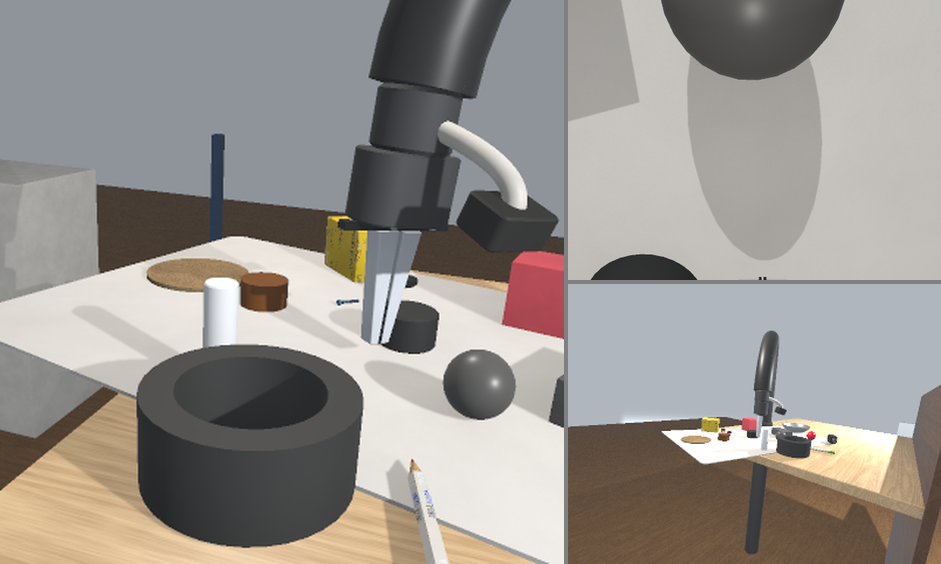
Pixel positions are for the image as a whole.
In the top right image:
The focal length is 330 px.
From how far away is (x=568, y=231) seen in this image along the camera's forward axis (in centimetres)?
11.1

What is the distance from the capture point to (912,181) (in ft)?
0.411

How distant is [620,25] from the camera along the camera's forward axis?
0.319 ft

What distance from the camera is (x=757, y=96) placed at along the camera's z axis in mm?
109

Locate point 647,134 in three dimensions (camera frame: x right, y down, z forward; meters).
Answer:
(-0.035, -0.002, 0.107)

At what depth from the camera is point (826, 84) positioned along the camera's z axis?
11.1 centimetres

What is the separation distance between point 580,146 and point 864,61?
0.315 feet

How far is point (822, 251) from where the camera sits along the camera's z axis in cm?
12.8

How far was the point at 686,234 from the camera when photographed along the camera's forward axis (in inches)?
4.65

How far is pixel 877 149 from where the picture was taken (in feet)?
0.393

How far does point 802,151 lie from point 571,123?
0.077 meters

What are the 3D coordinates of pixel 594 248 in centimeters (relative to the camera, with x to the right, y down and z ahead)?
(-5.8, 3.9, 11.5)
